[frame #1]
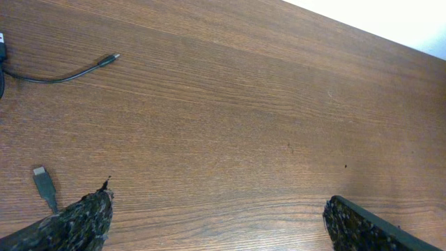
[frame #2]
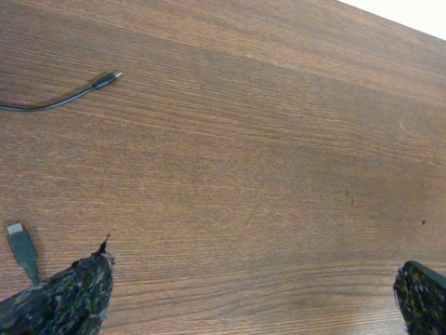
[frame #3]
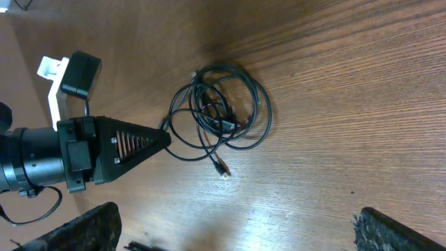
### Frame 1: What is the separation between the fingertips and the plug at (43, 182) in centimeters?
It's 21.6 centimetres.

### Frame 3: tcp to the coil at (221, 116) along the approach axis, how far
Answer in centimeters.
22.4 centimetres ahead.

